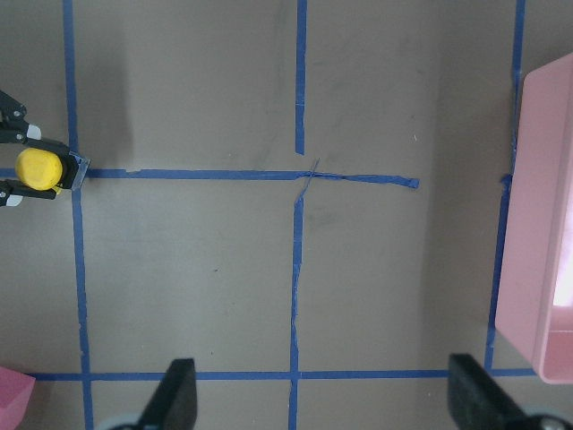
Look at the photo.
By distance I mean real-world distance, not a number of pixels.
<question>I'm wondering how far the spot at (268, 353) is from the spot at (475, 51). A rough figure will do. Reply in plain English.</question>
<answer>Around 0.41 m.</answer>
<question>How far does the camera sit from the spot at (542, 409)? A rough figure will do. Reply in plain English.</question>
<answer>Somewhere near 0.52 m.</answer>
<question>In this picture, how far from the camera is the spot at (410, 55)? A rough figure will do. Reply in plain English.</question>
<answer>The depth is 0.44 m.</answer>
<question>How far is the spot at (542, 409) to the spot at (372, 161)? A rough figure will do. Reply in plain English.</question>
<answer>About 0.38 m apart.</answer>
<question>Can you measure the spot at (266, 78) to the spot at (410, 55)? A rough figure will do. Reply in plain English.</question>
<answer>Best guess: 0.16 m.</answer>
